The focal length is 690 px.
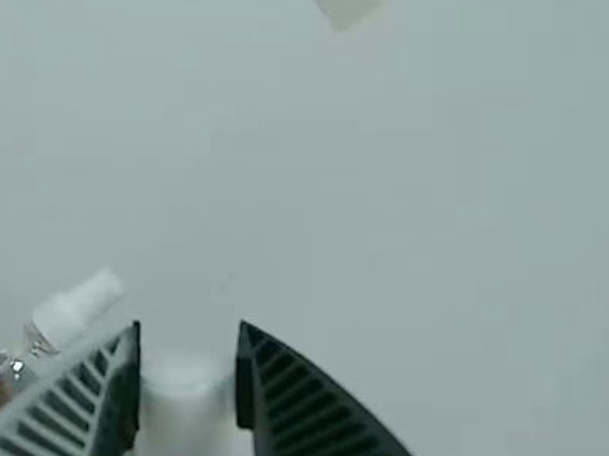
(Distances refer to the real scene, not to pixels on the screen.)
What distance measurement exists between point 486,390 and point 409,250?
21.4 cm

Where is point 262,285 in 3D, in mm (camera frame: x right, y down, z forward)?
(-34, 48, 574)

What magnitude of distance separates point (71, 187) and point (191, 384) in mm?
372

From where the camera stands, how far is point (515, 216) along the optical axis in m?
0.630

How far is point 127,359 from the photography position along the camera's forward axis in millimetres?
122

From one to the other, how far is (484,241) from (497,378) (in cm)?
17.5

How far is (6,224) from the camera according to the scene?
460 millimetres

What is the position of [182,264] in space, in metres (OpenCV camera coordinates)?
(-0.094, 0.028, 0.532)

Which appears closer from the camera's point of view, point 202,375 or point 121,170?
point 202,375

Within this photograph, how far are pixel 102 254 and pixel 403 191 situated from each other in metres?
0.248

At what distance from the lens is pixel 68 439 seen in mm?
96

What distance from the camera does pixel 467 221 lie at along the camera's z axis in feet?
2.035

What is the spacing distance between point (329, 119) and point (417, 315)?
225mm

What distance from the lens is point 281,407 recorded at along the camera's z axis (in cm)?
10.6

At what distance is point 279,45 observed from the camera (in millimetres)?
482

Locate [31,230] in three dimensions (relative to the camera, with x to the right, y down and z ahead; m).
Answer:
(-0.190, 0.002, 0.469)

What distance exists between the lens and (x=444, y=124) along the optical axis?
557 mm

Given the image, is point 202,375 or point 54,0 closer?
point 202,375

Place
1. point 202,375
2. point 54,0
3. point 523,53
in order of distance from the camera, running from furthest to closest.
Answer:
point 523,53, point 54,0, point 202,375

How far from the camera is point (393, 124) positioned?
0.544 metres

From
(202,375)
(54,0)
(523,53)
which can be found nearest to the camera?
(202,375)

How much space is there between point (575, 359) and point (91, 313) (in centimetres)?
58.9
